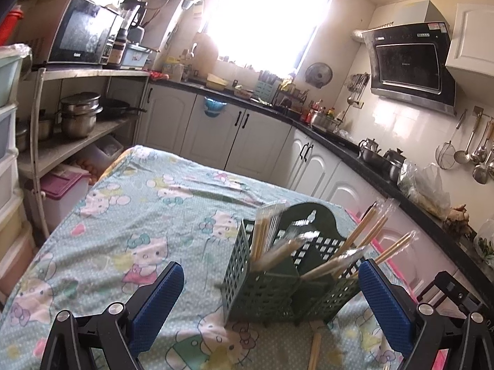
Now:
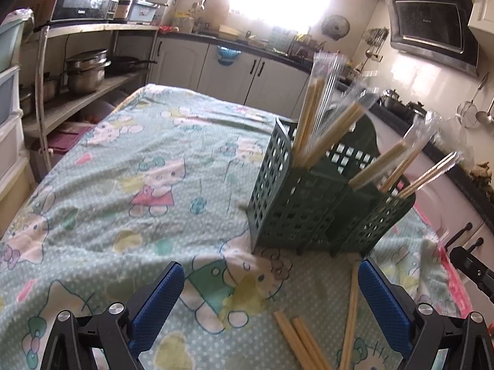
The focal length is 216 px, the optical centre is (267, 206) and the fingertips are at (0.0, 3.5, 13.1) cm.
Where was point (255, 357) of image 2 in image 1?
out of view
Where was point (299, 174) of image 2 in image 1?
[257, 275]
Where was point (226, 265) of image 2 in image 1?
[202, 338]
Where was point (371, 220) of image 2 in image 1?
[328, 298]
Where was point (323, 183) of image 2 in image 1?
[278, 279]
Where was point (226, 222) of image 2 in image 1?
[203, 300]
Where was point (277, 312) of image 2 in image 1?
out of view
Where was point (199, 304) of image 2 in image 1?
[182, 367]
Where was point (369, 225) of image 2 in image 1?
[327, 301]
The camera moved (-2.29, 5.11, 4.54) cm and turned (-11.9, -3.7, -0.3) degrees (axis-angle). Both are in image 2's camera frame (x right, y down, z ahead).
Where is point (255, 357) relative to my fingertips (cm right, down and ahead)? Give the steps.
Same point in image 1: out of view, so can't triangulate
Estimated depth ≈ 14.5 cm
Right of the camera ≈ -1.0 cm
Down from the camera ≈ 12.4 cm
Offset = (right, down, depth) - fingertips = (-1.0, 12.4, 14.5) - (0.0, 3.5, 13.1) = (-1.0, 8.9, 1.4) cm
Would closing now pinch that exact spot? no
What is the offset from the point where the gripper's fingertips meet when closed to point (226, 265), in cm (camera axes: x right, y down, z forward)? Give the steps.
Same point in image 1: (202, 338)
Lens distortion: too large to triangulate
Estimated depth ≈ 19.2 cm
Right of the camera ≈ -3.9 cm
Down from the camera ≈ 5.4 cm
Offset = (right, down, depth) - fingertips = (-3.9, 5.4, 19.2) - (0.0, 3.5, 13.1) = (-3.9, 1.9, 6.1) cm
Would closing now pinch that exact spot? no
